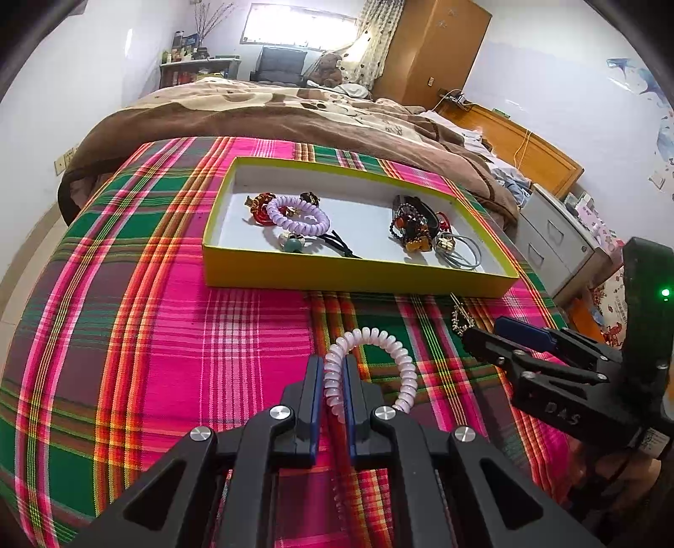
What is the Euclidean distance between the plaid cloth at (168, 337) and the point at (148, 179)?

Approx. 21.8 cm.

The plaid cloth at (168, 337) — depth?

Approx. 12.6 cm.

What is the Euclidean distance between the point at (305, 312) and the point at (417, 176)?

Approx. 36.7 cm.

